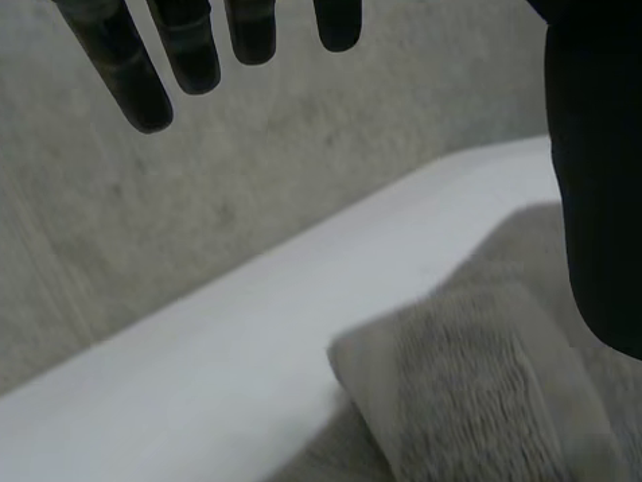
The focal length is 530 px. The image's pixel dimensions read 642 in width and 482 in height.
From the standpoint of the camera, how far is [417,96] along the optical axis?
0.91 metres

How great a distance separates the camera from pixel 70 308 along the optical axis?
607mm

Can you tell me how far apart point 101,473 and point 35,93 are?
1.387 ft

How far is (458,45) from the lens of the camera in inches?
38.01

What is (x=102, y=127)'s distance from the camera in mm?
626

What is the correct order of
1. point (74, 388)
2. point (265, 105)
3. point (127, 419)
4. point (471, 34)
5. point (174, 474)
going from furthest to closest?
point (471, 34) → point (265, 105) → point (74, 388) → point (127, 419) → point (174, 474)

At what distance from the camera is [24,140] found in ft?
1.91

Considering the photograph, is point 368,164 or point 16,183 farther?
point 368,164

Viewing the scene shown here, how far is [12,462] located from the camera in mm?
417

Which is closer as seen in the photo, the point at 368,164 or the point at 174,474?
the point at 174,474

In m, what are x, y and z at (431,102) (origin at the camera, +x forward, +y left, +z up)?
(0.925, -0.196, 0.245)

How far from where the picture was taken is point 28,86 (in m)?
0.58

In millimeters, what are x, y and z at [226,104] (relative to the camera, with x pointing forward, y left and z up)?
(712, 124, 182)

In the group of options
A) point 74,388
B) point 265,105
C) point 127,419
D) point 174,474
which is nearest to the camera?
point 174,474

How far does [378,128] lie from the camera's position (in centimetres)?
86.0

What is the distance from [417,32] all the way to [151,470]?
811 mm

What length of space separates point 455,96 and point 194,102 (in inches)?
19.74

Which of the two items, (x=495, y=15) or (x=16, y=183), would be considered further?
(x=495, y=15)

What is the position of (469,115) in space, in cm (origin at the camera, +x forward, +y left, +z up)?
(98.3, -28.0, 23.8)

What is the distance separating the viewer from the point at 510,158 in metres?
0.76

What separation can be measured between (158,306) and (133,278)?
0.04 metres

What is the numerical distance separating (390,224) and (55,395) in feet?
1.34

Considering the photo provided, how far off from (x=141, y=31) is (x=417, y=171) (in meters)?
0.46
